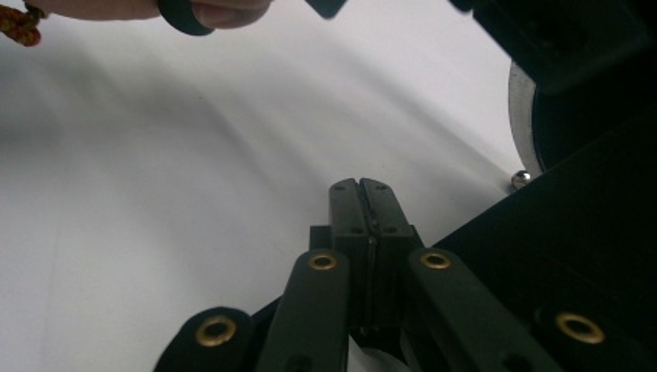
Tell me how far into the scene the spot at pixel (67, 174) sits, measured from the camera. Measure in mm. Return JSON.
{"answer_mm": 134}

depth from camera for the spot at pixel (56, 123)
Measure in mm. Return JSON.
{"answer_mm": 148}

Measure how far the spot at pixel (350, 16) and the spot at pixel (67, 174) are from each other. Measure in mm. Return JSON.
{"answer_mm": 221}

